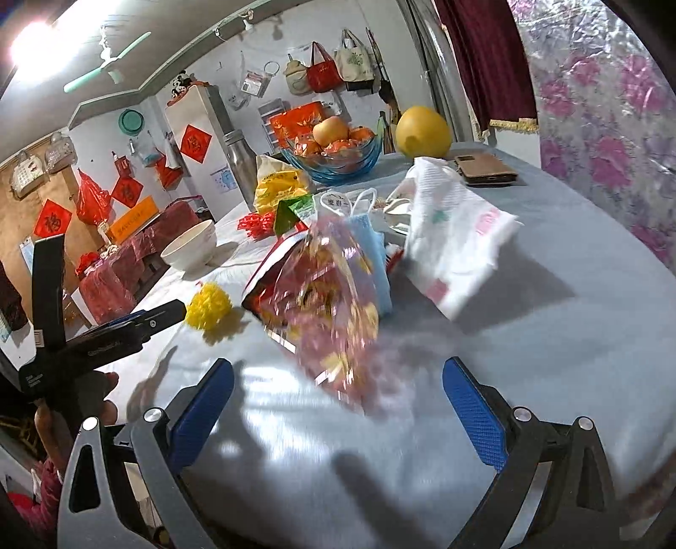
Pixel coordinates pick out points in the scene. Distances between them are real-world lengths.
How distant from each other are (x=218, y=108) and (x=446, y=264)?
2.83 meters

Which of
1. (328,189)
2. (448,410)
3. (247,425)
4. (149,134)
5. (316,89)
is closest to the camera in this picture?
(448,410)

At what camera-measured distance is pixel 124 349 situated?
0.13m

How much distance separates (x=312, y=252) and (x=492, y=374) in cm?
13.7

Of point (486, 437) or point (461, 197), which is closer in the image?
point (486, 437)

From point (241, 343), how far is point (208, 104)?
8.732ft

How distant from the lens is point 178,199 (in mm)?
2670

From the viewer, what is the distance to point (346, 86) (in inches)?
71.26

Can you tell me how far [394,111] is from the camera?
1912 mm

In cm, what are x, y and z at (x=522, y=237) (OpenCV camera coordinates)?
(18.1, -4.9, 20.9)

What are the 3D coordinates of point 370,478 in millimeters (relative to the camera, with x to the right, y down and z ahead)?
(15, 97, 105)

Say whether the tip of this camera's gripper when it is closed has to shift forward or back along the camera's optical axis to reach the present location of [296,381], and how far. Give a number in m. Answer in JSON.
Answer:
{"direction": "forward", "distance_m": 0.042}

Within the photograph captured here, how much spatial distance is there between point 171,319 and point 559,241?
356 millimetres

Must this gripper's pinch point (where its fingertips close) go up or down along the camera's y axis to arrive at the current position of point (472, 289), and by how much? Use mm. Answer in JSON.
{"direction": "up", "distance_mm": 35}

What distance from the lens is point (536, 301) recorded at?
15.0 cm

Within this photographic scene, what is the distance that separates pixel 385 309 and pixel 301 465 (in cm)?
12.2

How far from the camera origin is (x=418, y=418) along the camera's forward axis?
0.12 meters

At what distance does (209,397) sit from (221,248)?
17.19 inches

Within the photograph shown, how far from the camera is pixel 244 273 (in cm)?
33.8

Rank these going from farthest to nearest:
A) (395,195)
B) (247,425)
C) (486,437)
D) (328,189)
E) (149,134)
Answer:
(149,134)
(328,189)
(395,195)
(247,425)
(486,437)

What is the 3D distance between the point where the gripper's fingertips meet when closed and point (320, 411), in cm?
4.6

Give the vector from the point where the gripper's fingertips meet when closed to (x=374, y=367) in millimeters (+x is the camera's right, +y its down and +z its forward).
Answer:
(21, 15, 32)

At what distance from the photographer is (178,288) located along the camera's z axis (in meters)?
0.39

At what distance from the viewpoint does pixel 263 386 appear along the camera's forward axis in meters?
0.17

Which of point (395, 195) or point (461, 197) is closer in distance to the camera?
point (461, 197)

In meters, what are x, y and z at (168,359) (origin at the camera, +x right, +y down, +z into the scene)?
(-0.190, 0.080, 0.235)
